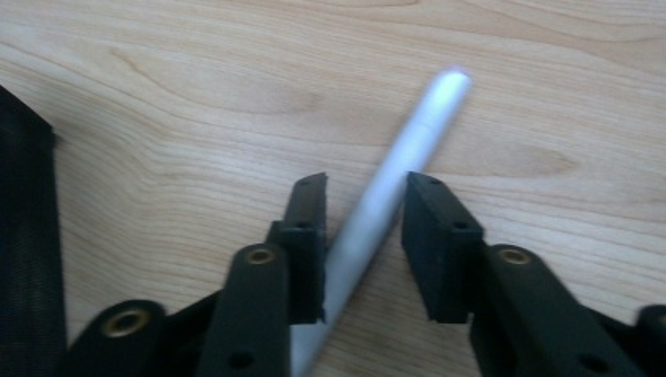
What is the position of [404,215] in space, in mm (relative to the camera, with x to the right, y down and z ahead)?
(19, 7, 92)

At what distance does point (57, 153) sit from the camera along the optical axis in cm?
13.2

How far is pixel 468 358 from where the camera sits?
0.096 metres

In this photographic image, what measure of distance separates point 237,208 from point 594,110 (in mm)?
132

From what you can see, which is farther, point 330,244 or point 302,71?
point 302,71

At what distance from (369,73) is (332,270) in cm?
8.2

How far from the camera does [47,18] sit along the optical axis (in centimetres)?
16.0

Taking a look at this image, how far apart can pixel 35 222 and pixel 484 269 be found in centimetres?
13.8

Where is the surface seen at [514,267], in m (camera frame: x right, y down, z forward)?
(0.034, 0.015, 0.063)

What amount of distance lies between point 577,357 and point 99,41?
0.641 feet

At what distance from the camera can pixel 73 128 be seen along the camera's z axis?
0.136 metres

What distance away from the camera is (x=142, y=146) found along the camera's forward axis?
130 millimetres

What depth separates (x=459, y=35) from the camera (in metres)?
0.140

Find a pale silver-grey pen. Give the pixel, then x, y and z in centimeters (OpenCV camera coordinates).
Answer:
(393, 189), at (1.7, 0.0, 9.6)

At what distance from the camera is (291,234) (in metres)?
0.070

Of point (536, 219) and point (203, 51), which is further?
point (203, 51)

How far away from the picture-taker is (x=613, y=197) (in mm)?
111
